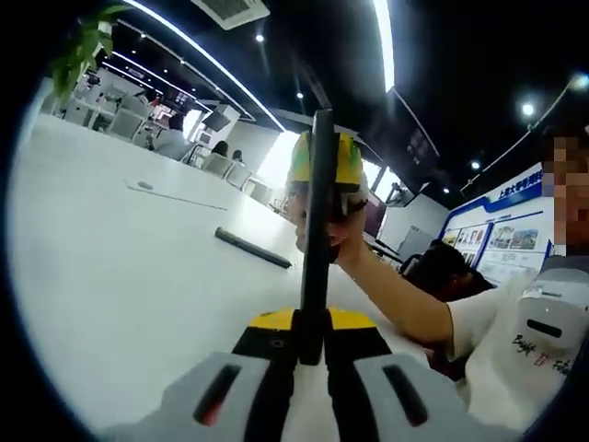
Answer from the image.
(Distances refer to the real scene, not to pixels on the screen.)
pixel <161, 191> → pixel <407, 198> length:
171 cm
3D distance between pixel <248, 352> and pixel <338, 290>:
33 cm
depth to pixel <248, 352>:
6 cm
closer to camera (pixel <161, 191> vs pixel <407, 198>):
pixel <161, 191>
